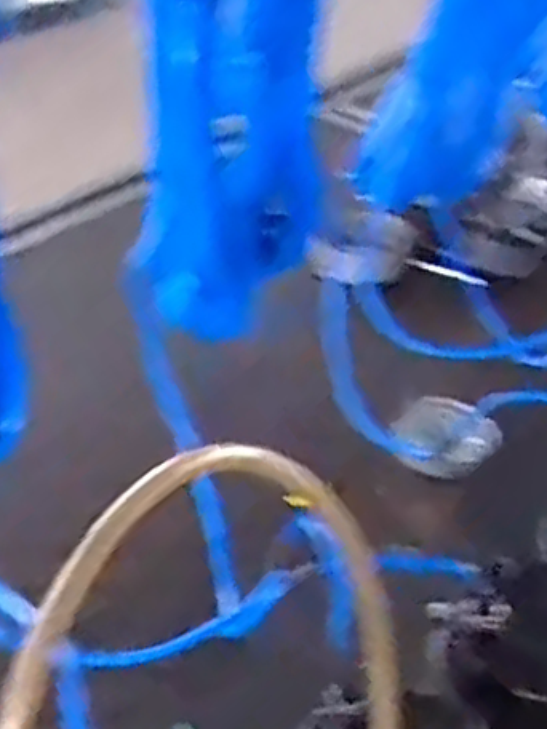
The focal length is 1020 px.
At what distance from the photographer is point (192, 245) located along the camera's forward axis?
2.328 feet

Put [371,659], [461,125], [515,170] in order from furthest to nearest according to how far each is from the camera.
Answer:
1. [515,170]
2. [461,125]
3. [371,659]

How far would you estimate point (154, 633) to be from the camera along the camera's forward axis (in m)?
0.928

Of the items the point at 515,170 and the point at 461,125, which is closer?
the point at 461,125

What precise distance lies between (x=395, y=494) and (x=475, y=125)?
386 millimetres

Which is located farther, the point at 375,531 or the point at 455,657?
the point at 375,531

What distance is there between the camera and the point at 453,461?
1.148 meters

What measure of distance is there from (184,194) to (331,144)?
67.1cm

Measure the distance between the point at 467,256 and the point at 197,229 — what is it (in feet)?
2.690

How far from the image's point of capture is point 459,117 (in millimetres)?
1007

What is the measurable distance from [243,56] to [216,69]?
0.95 inches

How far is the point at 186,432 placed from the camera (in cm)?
77.6

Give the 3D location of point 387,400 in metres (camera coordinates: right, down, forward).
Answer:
(0.126, 0.040, 1.141)

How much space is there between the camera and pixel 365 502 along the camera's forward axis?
107.5 centimetres

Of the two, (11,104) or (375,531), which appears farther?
(375,531)

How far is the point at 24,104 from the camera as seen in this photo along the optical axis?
0.892m

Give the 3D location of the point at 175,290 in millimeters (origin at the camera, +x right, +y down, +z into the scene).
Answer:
(-69, -52, 715)

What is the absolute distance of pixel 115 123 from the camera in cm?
90.5

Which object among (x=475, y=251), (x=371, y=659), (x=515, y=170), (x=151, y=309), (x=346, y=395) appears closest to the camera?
(x=371, y=659)

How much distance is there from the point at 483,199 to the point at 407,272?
163 millimetres

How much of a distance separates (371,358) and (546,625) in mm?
495

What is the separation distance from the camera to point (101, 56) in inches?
33.64

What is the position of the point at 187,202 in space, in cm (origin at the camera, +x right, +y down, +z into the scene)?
(-5.8, -10.9, 69.4)
